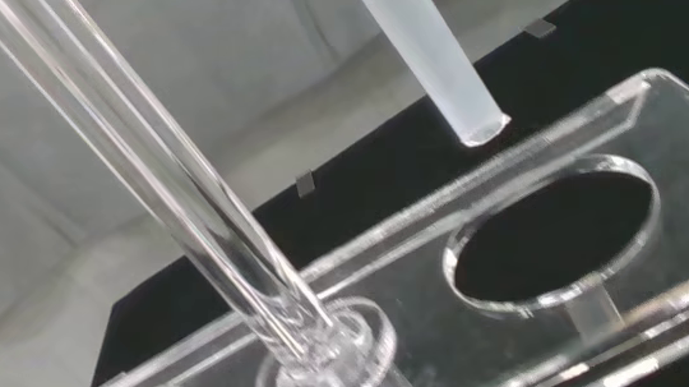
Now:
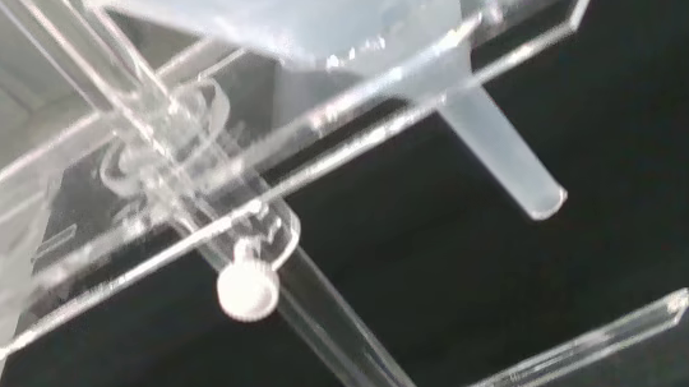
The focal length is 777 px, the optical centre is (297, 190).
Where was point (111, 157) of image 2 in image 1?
[265, 380]
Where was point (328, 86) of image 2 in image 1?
[528, 336]
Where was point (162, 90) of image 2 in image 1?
[324, 315]
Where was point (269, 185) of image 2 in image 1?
out of view
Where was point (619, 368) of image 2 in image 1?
out of view
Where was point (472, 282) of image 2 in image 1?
out of view
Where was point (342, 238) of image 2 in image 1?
out of view
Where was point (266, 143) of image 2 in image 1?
out of view
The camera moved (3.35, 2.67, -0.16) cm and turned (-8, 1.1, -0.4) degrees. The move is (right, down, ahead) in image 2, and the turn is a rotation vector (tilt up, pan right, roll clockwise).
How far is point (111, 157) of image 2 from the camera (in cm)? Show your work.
Match in image 1: (265, 380)
Lens distortion: small
Corrected for the turn = (265, 380) rotated by (8, -1.1, 0.4) degrees = (250, 268)
Disparity in x = 250 - 111 = 139 px
Pixels from centre = 250 - 297 = -47 px
Depth = (focal length × move right - pixels from centre × move ahead) / disparity = (777 × 3.35 - (-47) × (-0.16)) / 139 = (2602.95 - 7.52) / 139 = 2595.43 / 139 = 18.7 cm
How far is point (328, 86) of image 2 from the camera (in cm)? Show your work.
Match in image 1: (528, 336)
Lens distortion: small
Corrected for the turn = (528, 336) rotated by (8, -1.1, 0.4) degrees = (508, 227)
Disparity in x = 508 - 328 = 180 px
Pixels from centre = 508 - 297 = 211 px
Depth = (focal length × move right - pixels from centre × move ahead) / disparity = (777 × 3.35 - 211 × (-0.16)) / 180 = (2602.95 - (-33.76)) / 180 = 2636.71 / 180 = 14.6 cm
